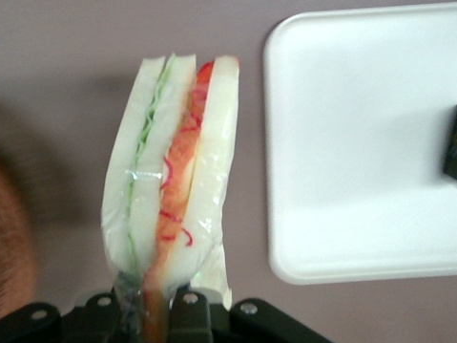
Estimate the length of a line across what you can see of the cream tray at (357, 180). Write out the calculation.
Actual span ≈ 27.5 cm
Opposite edges: (386, 7), (392, 278)
Apparent span = √((392 - 386)² + (278 - 7)²) = 271 px
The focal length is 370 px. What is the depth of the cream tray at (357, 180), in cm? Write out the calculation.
Depth = focal length × actual span / apparent span = 370 × 27.5 / 271 = 37.5 cm
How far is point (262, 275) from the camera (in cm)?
39.3
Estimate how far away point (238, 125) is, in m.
0.354
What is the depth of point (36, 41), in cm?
33.5
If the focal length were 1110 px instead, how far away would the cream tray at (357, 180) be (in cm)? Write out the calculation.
Depth = focal length × actual span / apparent span = 1110 × 27.5 / 271 = 112.6 cm
